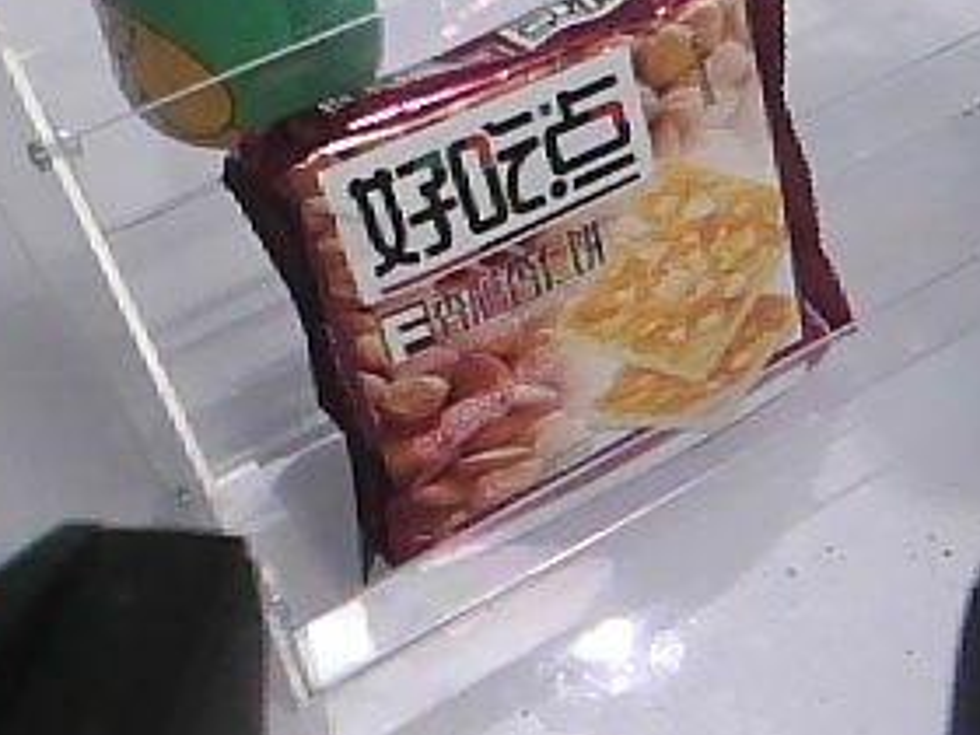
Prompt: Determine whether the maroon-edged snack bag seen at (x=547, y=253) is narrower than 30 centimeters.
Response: Yes.

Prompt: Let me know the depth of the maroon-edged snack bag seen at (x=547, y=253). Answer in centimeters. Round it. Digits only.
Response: 41

